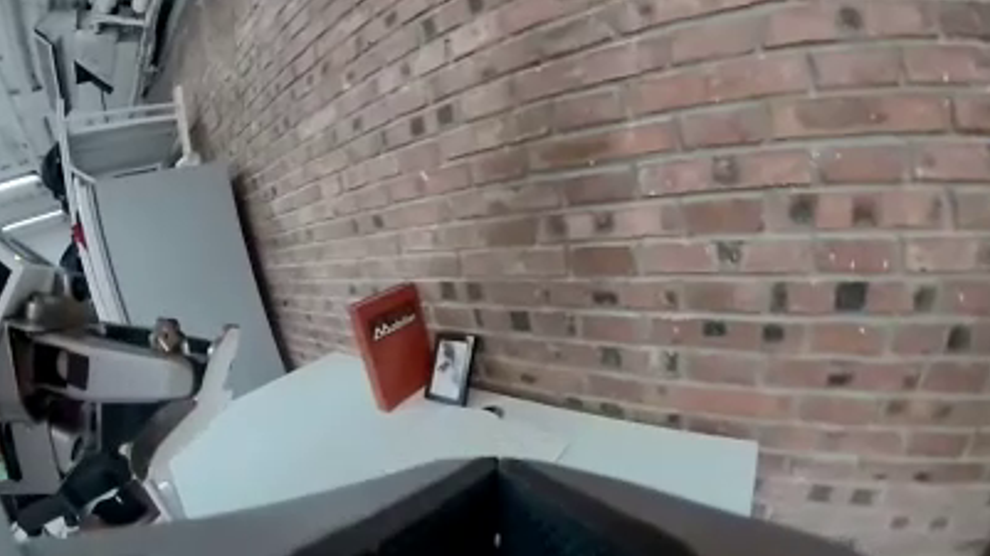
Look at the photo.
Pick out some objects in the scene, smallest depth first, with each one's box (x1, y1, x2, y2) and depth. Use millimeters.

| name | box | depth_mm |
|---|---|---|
| red book | [348, 284, 432, 410] | 780 |
| black picture frame | [425, 331, 479, 408] | 786 |

